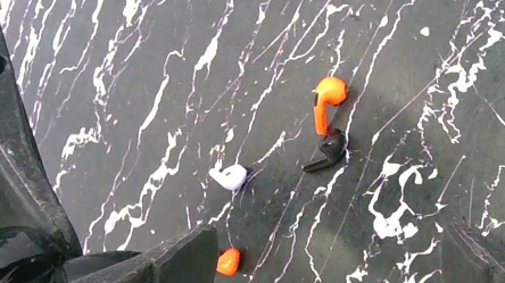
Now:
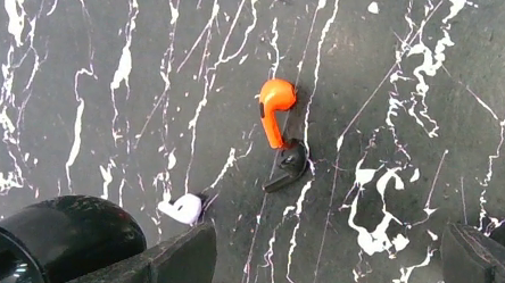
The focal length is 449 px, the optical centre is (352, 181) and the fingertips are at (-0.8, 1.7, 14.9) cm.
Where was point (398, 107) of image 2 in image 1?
[430, 114]
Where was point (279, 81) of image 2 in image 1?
[335, 79]
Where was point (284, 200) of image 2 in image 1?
[318, 181]
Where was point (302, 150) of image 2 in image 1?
[342, 139]
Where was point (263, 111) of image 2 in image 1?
[316, 101]
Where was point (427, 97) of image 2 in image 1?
[455, 109]
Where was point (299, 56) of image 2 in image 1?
[356, 62]
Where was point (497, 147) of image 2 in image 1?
out of view
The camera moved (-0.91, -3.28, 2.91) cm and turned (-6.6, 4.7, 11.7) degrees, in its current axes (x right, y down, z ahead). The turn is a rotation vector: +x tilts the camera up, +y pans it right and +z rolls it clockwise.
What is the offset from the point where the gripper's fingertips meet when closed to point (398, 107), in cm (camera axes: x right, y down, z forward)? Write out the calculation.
Same point in image 1: (430, 114)
Lens distortion: small
Corrected for the turn = (430, 114) rotated by (6.6, -4.7, -11.7) degrees = (374, 50)
Disparity in y = 50 - 107 = -57 px
Pixels from centre = 50 - 181 = -131 px
Depth = (focal length * move down - pixels from centre * move ahead) / disparity = (449 * (-3.28) - (-131) * 2.91) / (-57) = (-1472.72 - (-381.21)) / (-57) = -1091.51 / (-57) = 19.1 cm
Right of the camera = (x - centre x) * depth / focal length = (398 - 352) * 19.1 / 449 = 2.0 cm
Down from the camera = (y - centre y) * depth / focal length = (107 - 181) * 19.1 / 449 = -3.1 cm
From the fingertips = (right, down, depth) - fingertips = (2.0, -3.1, 19.1) - (-0.8, 1.7, 14.9) = (2.8, -4.8, 4.2) cm
Would the fingertips close on that exact spot? no
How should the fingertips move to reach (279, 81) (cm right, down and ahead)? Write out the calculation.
Same point in image 1: (335, 79)
Lens distortion: small
Corrected for the turn = (335, 79) rotated by (6.6, -4.7, -11.7) degrees = (270, 32)
Disparity in y = 32 - 81 = -49 px
Pixels from centre = 32 - 181 = -149 px
Depth = (focal length * move down - pixels from centre * move ahead) / disparity = (449 * (-3.28) - (-149) * 2.91) / (-49) = (-1472.72 - (-433.59)) / (-49) = -1039.13 / (-49) = 21.2 cm
Right of the camera = (x - centre x) * depth / focal length = (279 - 352) * 21.2 / 449 = -3.4 cm
Down from the camera = (y - centre y) * depth / focal length = (81 - 181) * 21.2 / 449 = -4.7 cm
From the fingertips = (right, down, depth) - fingertips = (-3.4, -4.7, 21.2) - (-0.8, 1.7, 14.9) = (-2.6, -6.4, 6.3) cm
Would the fingertips close on that exact spot? no
